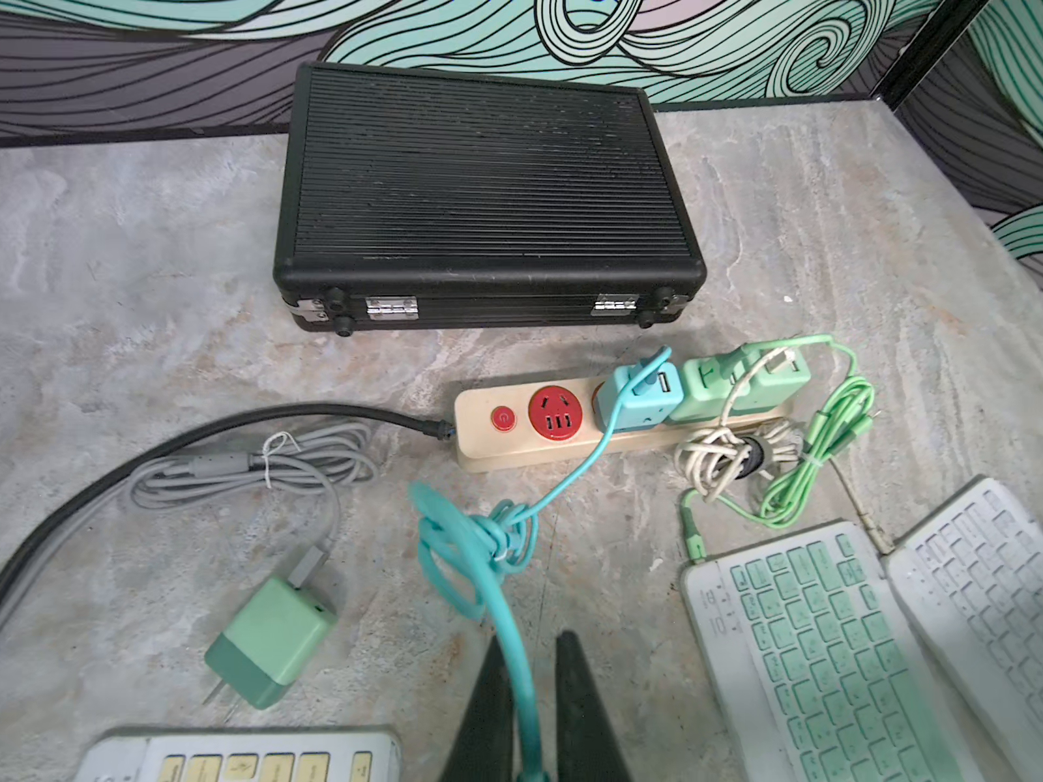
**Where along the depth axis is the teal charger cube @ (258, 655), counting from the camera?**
It's roughly 0.22m from the lens.

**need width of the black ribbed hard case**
I'd put it at 0.20m.

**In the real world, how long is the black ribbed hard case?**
Around 0.29m, longest side.

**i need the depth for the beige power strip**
The depth is 0.28m.

